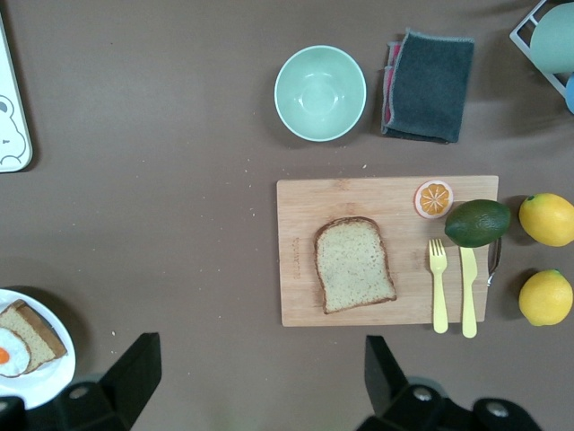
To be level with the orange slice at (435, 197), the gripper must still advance 13.9 inches.
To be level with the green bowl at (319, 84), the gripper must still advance 13.6 inches.
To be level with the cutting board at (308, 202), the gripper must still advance 14.4 inches.
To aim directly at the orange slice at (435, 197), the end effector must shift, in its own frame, up.
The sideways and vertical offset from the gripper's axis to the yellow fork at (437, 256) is 9.4 inches right and 1.6 inches down.
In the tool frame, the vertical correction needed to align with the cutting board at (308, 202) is 1.6 inches up.
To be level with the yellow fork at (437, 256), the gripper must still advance 14.1 inches.
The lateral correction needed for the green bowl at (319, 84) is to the right.
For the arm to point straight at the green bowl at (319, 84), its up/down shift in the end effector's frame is 8.1 inches up.
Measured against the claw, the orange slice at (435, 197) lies right.
